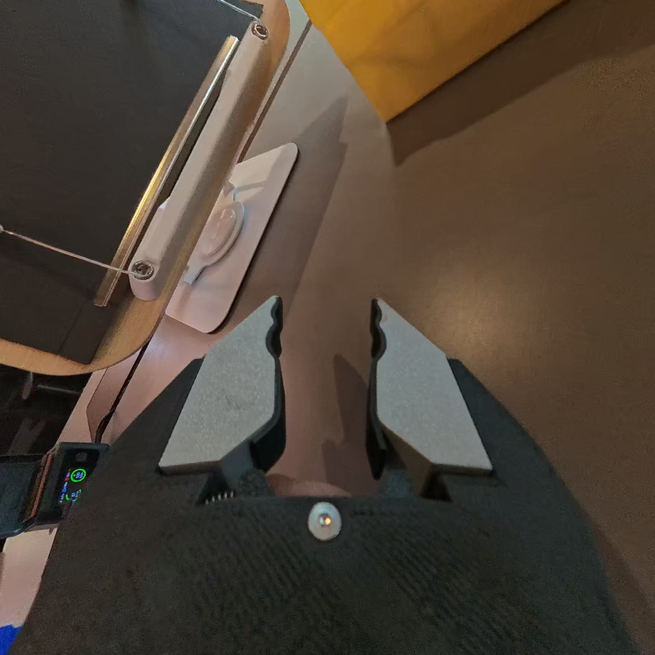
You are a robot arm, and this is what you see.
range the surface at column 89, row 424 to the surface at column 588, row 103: 597 millimetres
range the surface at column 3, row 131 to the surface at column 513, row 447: 290 millimetres
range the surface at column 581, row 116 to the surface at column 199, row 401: 206 millimetres
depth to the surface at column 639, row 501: 86 millimetres
